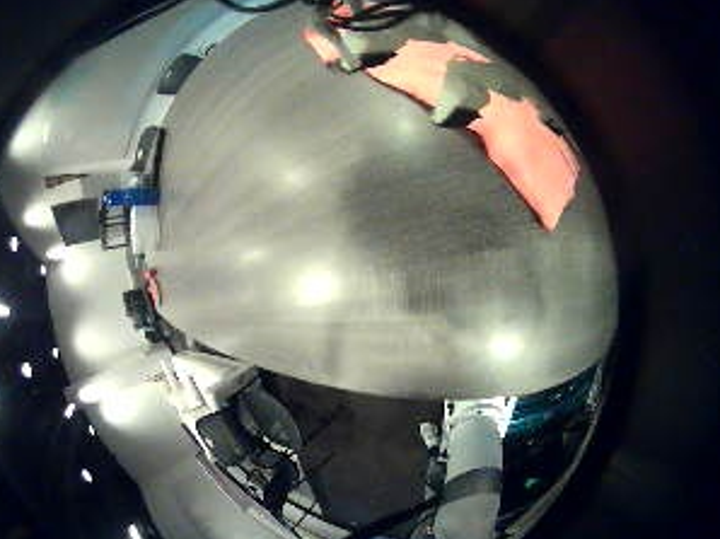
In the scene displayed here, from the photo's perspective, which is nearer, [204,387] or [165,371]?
[204,387]

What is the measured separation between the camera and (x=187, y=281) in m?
0.354

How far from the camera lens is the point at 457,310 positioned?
0.577 feet

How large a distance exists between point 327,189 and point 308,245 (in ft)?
0.233

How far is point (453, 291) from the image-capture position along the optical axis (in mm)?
177

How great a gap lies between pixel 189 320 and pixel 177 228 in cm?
29.9

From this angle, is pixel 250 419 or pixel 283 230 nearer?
pixel 283 230

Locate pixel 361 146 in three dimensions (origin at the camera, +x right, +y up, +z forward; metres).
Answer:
(0.010, 0.138, 0.190)

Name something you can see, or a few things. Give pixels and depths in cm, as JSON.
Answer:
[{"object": "grey woven-textured tabletop", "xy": [346, 223], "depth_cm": 20.4}]

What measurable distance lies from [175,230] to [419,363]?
0.682m

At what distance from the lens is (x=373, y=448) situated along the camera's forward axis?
1.054 meters

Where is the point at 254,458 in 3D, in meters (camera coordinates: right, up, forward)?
(-0.613, -1.313, 0.670)

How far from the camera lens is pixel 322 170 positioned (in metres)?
0.207

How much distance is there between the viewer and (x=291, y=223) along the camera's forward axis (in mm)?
226

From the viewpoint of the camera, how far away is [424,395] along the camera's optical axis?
7.38 inches

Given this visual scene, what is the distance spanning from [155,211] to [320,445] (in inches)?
86.76

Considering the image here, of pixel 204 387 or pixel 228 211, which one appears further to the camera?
pixel 204 387

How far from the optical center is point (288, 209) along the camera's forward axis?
226 mm
